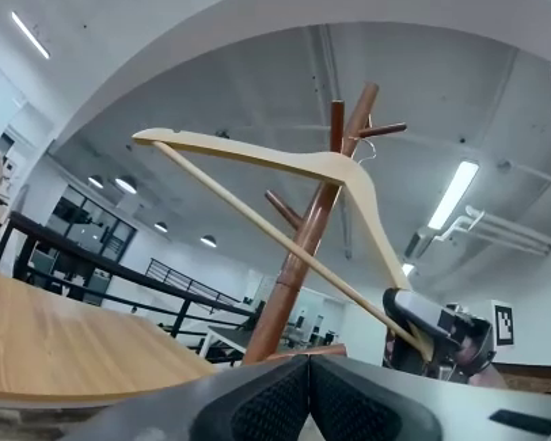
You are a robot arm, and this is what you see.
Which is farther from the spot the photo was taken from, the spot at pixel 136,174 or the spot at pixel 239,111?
The spot at pixel 136,174.
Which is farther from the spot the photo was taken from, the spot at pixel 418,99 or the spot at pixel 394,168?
The spot at pixel 394,168.
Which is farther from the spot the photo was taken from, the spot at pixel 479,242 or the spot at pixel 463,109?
The spot at pixel 479,242.
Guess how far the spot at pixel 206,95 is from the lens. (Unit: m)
2.89 meters.
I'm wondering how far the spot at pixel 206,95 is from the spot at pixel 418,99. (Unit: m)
2.76 meters.
